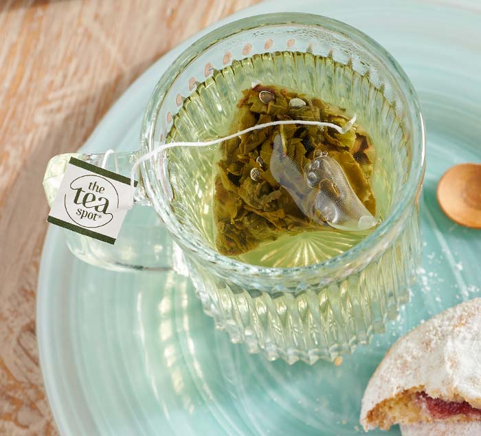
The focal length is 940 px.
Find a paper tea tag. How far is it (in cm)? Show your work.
Position in the image: (91, 201)
Endpoints: (59, 187), (124, 215)
Size in the image = sqrt((124 - 59)^2 + (215 - 187)^2) = 71 px
Real size ≈ 2.1 cm
Depth = focal length * real size / size in the image = 940 * 2.1 / 71 = 27.8 cm
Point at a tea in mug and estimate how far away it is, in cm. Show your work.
Position in the image: (277, 163)
Endpoints: (205, 80), (350, 247)
Size in the image = sqrt((350 - 205)^2 + (247 - 80)^2) = 221 px
Real size ≈ 6.9 cm
Depth = focal length * real size / size in the image = 940 * 6.9 / 221 = 29.3 cm
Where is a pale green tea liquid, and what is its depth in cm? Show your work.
Position in the image: (218, 120)
Endpoints: (171, 183), (387, 107)
Size in the image = sqrt((387 - 171)^2 + (183 - 107)^2) = 229 px
Real size ≈ 7.4 cm
Depth = focal length * real size / size in the image = 940 * 7.4 / 229 = 30.4 cm
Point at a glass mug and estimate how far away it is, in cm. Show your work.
Position in the image: (264, 291)
Endpoints: (261, 16), (288, 362)
Size in the image = sqrt((288 - 261)^2 + (362 - 16)^2) = 347 px
Real size ≈ 10.7 cm
Depth = focal length * real size / size in the image = 940 * 10.7 / 347 = 29.0 cm
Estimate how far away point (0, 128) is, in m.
0.390
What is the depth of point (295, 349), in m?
0.310
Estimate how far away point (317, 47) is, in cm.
29.4
